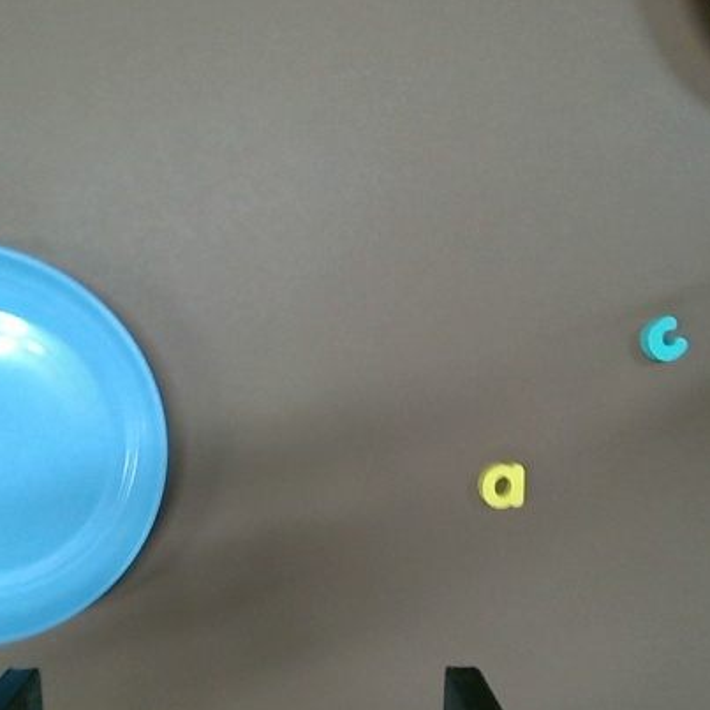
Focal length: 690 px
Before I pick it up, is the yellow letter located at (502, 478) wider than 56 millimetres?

No.

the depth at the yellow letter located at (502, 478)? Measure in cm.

39.0 centimetres.

